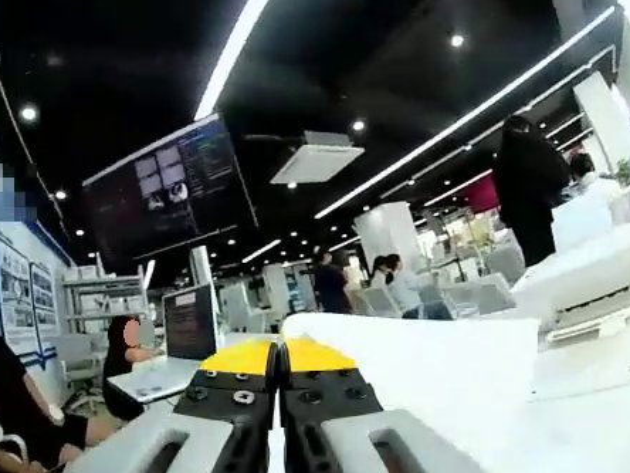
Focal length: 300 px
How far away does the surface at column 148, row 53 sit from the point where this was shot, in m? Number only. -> 1.77
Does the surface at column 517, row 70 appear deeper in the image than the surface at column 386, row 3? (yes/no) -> Yes.
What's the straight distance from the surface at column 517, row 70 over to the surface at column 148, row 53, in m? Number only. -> 4.42
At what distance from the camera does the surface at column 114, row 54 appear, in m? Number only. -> 1.63
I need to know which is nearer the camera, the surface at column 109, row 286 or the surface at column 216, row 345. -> surface at column 216, row 345
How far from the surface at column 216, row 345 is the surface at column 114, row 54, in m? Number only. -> 2.33
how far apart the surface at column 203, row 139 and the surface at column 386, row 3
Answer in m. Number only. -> 2.15
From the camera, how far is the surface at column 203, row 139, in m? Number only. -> 0.78
